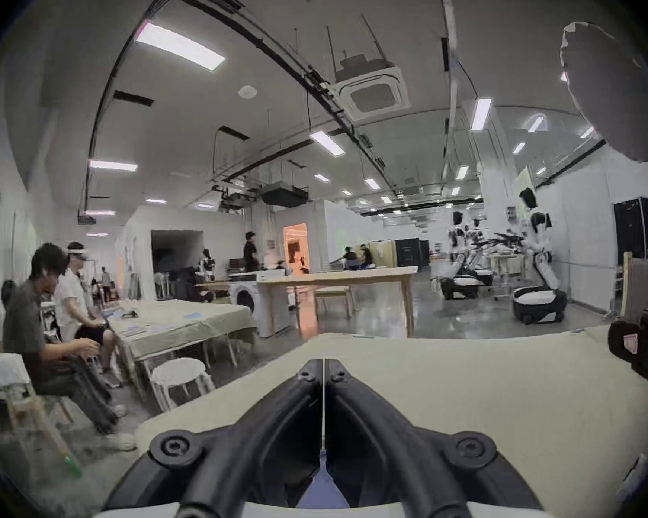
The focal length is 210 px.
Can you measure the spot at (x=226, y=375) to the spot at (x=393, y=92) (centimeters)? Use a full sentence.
The Euclidean distance from the spot at (x=226, y=375) to the spot at (x=393, y=92) measures 408.2 cm.
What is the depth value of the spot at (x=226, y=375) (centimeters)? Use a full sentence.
Looking through the camera, the spot at (x=226, y=375) is about 154.7 cm away.
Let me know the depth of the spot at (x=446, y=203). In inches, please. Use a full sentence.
The distance from the camera to the spot at (x=446, y=203) is 304.0 in.
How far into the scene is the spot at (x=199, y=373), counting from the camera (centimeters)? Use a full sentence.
The estimated depth of the spot at (x=199, y=373) from the camera is 83.5 cm.
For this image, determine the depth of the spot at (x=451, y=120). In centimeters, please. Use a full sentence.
The depth of the spot at (x=451, y=120) is 409.4 cm.
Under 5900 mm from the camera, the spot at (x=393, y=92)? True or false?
True.
